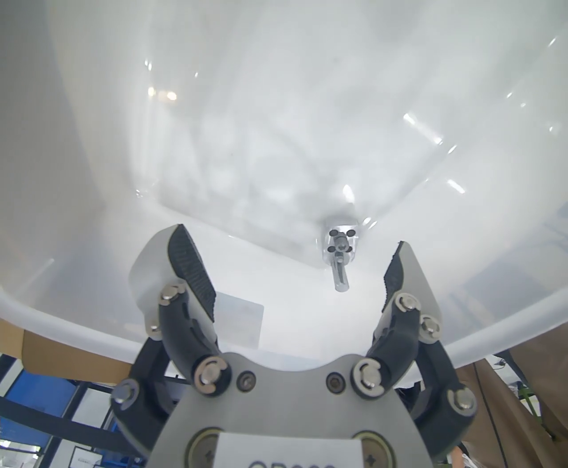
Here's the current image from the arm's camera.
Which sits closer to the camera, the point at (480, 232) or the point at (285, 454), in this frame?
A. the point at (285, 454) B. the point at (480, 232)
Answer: A
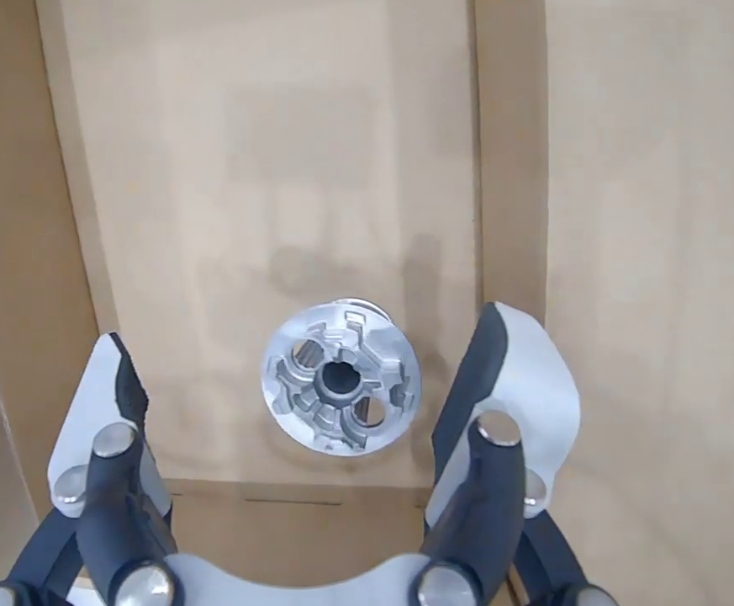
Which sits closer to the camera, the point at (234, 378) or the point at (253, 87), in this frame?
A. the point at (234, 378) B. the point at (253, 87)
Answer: B
